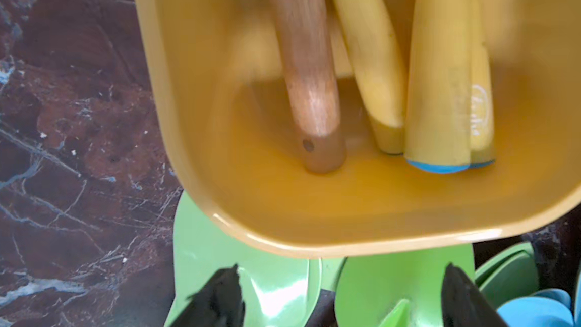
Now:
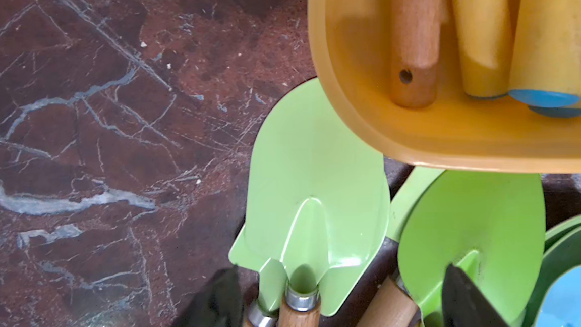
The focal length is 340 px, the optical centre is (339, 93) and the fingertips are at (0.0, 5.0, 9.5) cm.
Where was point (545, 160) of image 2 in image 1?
[448, 231]
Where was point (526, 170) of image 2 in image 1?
[430, 244]
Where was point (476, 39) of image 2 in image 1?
[374, 100]
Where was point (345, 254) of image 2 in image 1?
[279, 317]
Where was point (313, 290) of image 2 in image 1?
out of view
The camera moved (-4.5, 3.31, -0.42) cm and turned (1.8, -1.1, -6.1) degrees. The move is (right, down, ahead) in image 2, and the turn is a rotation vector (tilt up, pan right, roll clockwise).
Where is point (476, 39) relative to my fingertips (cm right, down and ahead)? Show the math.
Same point in image 1: (374, 100)
Lens distortion: small
Corrected for the turn = (374, 100) rotated by (-1.8, 1.1, 6.1) degrees = (379, 115)
Shift in x = 379 - 476 = -97 px
Pixels from centre = 379 - 339 = 40 px
Depth = (focal length * move right - pixels from centre * move ahead) / shift = (340 * (-4.5) - 40 * (-0.42)) / (-97) = (-1530 - (-16.8)) / (-97) = -1513.2 / (-97) = 15.6 cm
Right of the camera ~ 6.3 cm
Down from the camera ~ -2.3 cm
Offset = (right, down, depth) - fingertips = (6.3, -2.3, 15.6) - (0.0, 5.0, 9.5) = (6.3, -7.3, 6.1) cm
If I closed now, would that point be between the fingertips? no
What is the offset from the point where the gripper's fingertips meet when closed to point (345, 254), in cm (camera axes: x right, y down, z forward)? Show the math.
Same point in image 1: (279, 317)
Lens distortion: small
Corrected for the turn = (279, 317) rotated by (-1.8, 1.1, 6.1) degrees = (260, 324)
Shift in x = 260 - 345 = -85 px
Pixels from centre = 260 - 339 = -79 px
Depth = (focal length * move right - pixels from centre * move ahead) / shift = (340 * (-4.5) - (-79) * (-0.42)) / (-85) = (-1530 - 33.18) / (-85) = -1563.18 / (-85) = 18.4 cm
Right of the camera ~ 0.3 cm
Down from the camera ~ 8.2 cm
Offset = (right, down, depth) - fingertips = (0.3, 8.2, 18.4) - (0.0, 5.0, 9.5) = (0.3, 3.2, 8.9) cm
If I closed now, would that point be between the fingertips? no
